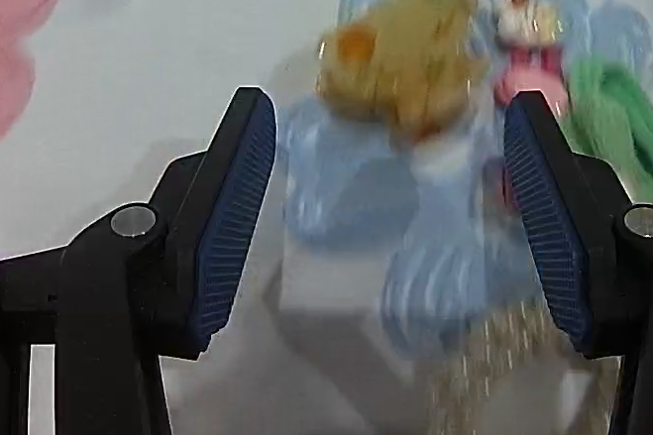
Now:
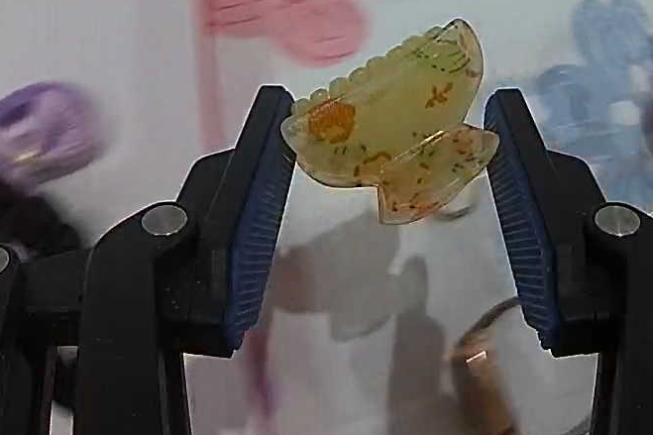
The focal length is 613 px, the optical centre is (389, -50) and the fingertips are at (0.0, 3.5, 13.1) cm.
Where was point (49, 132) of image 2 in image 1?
out of view
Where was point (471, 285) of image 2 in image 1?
[201, 434]
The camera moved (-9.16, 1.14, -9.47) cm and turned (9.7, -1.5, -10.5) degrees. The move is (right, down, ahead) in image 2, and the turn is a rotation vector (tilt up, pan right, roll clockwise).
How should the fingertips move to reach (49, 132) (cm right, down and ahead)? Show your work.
Same point in image 1: out of view, so can't triangulate
Depth ~ 17.1 cm
Right of the camera ~ -11.1 cm
Down from the camera ~ 5.9 cm
Offset = (right, down, depth) - fingertips = (-11.1, 5.9, 17.1) - (0.0, 3.5, 13.1) = (-11.1, 2.4, 4.0) cm
Would closing now pinch that exact spot? no
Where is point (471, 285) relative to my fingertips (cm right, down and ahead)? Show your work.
Same point in image 1: (201, 434)
Lens distortion: too large to triangulate
Depth ~ 18.1 cm
Right of the camera ~ 2.7 cm
Down from the camera ~ 11.2 cm
Offset = (right, down, depth) - fingertips = (2.7, 11.2, 18.1) - (0.0, 3.5, 13.1) = (2.7, 7.7, 5.0) cm
Would closing now pinch that exact spot? no
